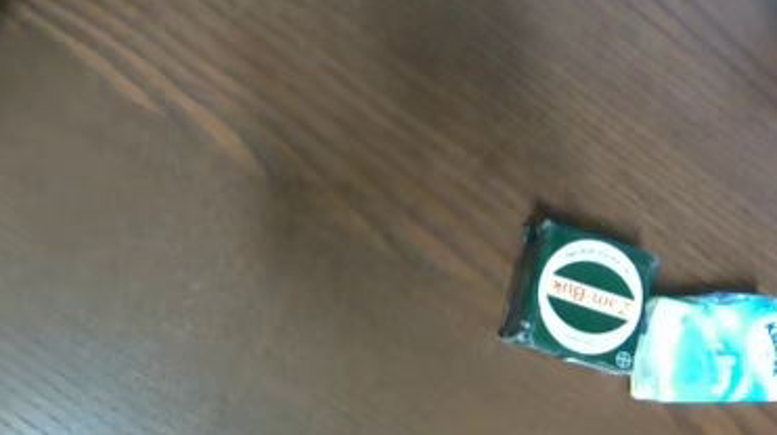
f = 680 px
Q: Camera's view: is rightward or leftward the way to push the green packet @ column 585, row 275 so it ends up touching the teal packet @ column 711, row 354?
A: rightward
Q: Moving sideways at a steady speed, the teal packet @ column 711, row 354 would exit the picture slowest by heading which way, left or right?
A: left
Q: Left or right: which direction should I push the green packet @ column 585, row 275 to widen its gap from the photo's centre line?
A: right
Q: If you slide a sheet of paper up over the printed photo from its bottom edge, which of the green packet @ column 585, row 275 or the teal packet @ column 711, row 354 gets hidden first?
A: the teal packet
